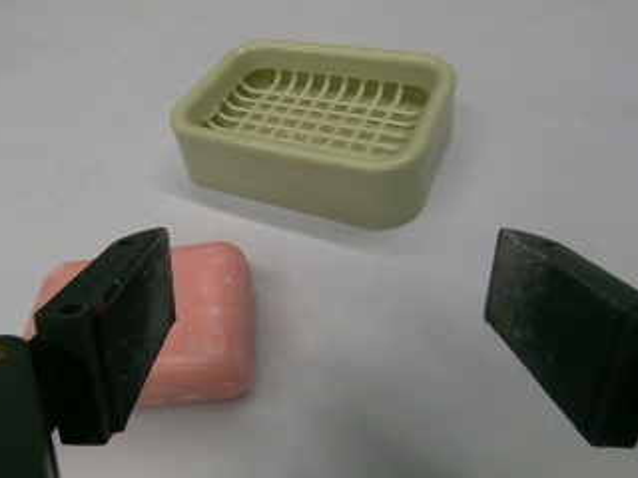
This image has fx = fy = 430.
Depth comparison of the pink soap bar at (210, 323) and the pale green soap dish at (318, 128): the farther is the pale green soap dish.
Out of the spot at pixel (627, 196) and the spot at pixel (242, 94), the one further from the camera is the spot at pixel (242, 94).
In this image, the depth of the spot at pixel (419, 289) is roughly 16.7 centimeters.
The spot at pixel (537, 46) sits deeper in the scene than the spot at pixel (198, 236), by 6.2 centimeters.
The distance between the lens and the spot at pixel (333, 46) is 22.3 centimeters.
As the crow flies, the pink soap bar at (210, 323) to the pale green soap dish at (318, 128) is 11.2 centimeters.
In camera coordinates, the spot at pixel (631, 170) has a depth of 19.1 centimeters.
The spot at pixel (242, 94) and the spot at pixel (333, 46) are 5.6 centimeters apart.
